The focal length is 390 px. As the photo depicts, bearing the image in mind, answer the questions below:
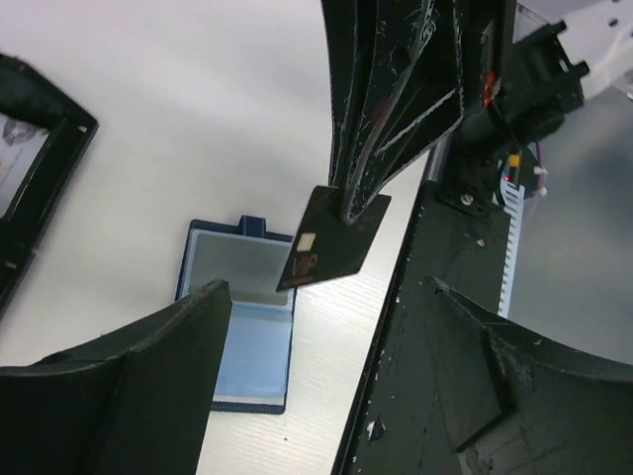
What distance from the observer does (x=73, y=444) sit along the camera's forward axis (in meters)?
0.061

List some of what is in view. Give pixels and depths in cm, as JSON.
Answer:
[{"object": "dark credit card", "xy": [331, 237], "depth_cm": 19.7}]

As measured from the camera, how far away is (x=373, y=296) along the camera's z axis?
38.2 centimetres

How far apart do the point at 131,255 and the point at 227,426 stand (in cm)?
16.3

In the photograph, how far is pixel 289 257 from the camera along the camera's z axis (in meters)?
0.182

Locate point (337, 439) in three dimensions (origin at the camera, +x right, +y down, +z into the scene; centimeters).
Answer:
(1.4, 17.3, 33.0)

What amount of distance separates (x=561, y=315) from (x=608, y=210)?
0.626 feet

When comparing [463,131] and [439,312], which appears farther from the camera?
[463,131]

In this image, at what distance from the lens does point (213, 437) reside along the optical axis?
0.993ft

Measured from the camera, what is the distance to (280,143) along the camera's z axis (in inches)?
15.98

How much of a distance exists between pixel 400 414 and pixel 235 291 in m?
0.186

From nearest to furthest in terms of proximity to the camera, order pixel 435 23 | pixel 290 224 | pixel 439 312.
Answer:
pixel 439 312
pixel 435 23
pixel 290 224

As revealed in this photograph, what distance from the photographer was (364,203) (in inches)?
7.59

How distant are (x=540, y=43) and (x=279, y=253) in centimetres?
30.5

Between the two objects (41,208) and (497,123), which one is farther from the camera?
(497,123)

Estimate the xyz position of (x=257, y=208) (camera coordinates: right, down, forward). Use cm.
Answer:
(-6.2, -2.9, 37.6)

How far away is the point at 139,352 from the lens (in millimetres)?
79

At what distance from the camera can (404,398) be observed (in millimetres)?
356
